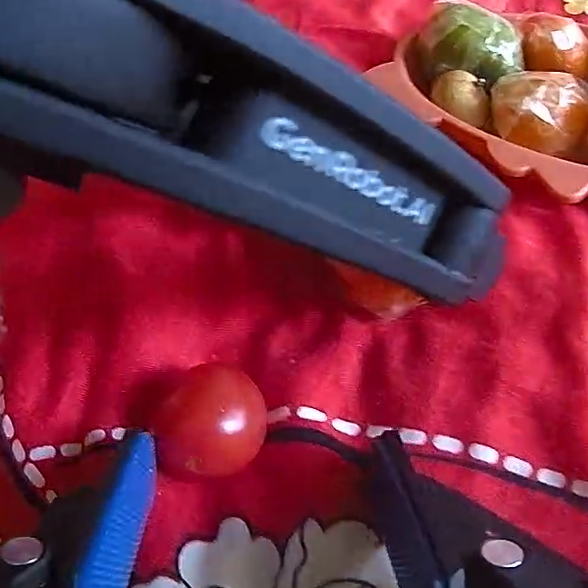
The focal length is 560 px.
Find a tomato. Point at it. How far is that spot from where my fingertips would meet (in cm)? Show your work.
Where the fingertips would meet: at (264, 461), depth ≈ 12.9 cm
Tomato: at (209, 427), depth ≈ 12.5 cm
Forward = object depth - fingertip depth = 12.5 - 12.9 = -0.4 cm
Right of the fingertips ≈ -1.3 cm
Down from the fingertips ≈ -0.9 cm
Distance = √(forward² + right² + down²) = √((-0.4)² + (-1.3)² + (-0.9)²) = 1.6 cm
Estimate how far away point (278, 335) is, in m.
0.152
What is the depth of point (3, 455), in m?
0.135
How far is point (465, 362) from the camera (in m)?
0.135
